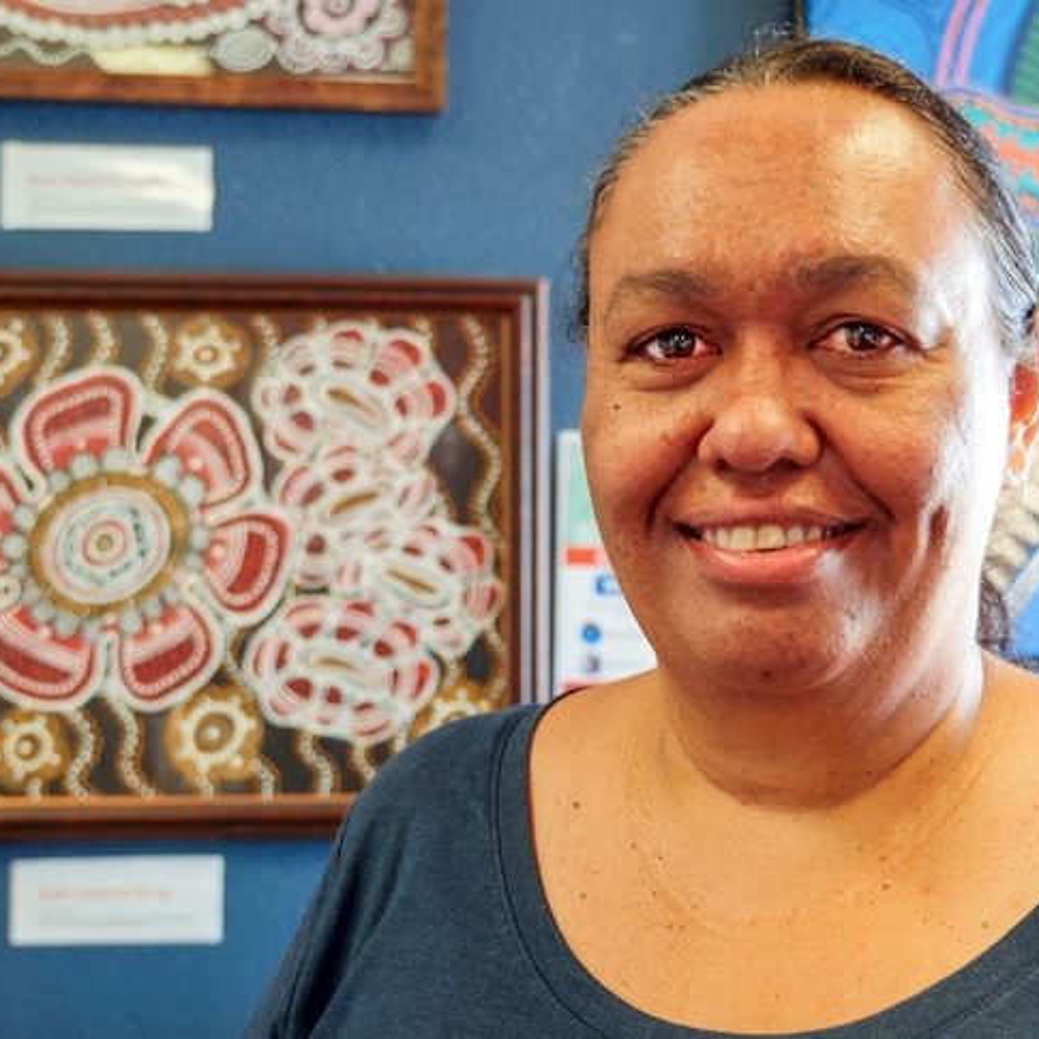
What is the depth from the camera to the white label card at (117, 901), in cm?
128.4
